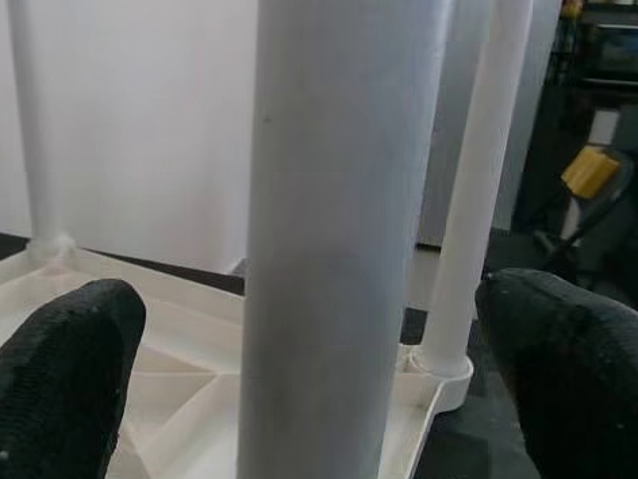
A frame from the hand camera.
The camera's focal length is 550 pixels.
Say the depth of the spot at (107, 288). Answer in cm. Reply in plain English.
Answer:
The spot at (107, 288) appears at a camera distance of 9.1 centimeters.
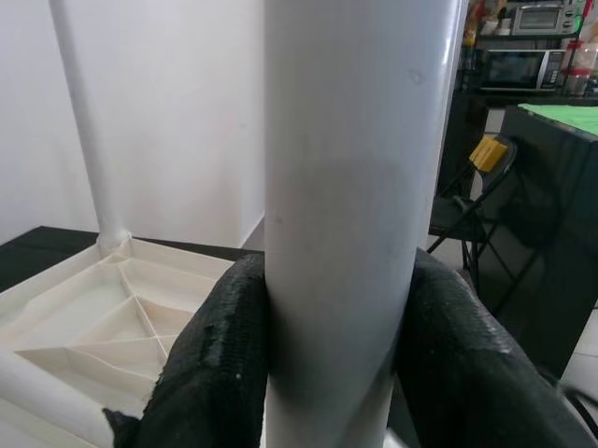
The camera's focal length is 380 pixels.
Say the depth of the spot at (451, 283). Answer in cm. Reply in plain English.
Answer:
The spot at (451, 283) appears at a camera distance of 7.3 centimeters.
